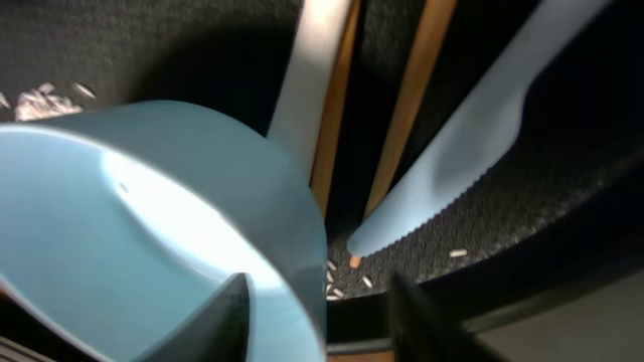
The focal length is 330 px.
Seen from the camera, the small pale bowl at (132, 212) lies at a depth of 0.142m.
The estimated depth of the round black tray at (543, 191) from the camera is 0.112m.
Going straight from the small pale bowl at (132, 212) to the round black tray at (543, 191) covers 0.162m.
